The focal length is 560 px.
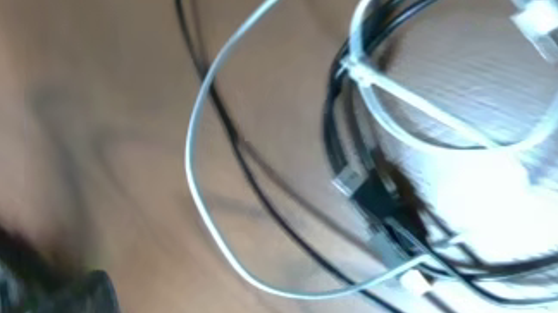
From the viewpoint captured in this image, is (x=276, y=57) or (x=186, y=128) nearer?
(x=276, y=57)

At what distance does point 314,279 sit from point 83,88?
0.820 feet

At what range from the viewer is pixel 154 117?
1.374 ft

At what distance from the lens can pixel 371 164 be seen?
30.5 cm

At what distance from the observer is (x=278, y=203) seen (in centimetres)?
35.9

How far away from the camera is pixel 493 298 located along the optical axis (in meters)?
0.276

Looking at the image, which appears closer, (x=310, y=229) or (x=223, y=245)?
(x=310, y=229)

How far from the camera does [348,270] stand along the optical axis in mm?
336

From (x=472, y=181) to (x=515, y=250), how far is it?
0.127ft

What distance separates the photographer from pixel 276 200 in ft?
1.180

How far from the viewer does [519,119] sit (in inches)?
9.59

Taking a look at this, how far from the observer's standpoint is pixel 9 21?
1.707 ft

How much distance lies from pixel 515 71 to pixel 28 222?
51.4 cm

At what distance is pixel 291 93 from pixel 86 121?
222mm

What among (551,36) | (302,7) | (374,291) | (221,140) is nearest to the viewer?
(551,36)

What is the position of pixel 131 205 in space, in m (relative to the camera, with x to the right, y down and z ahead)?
(-0.115, 0.038, 0.469)

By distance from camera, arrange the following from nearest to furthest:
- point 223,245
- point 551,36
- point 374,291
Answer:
point 551,36
point 374,291
point 223,245

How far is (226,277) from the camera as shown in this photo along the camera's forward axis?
413mm

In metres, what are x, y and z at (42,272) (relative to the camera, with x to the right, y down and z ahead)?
(-0.228, 0.112, 0.588)

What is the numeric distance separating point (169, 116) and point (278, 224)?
0.373ft

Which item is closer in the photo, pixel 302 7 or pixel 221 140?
pixel 302 7

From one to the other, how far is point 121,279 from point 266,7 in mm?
296

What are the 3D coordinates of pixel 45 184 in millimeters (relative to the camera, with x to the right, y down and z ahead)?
(-214, 25, 553)
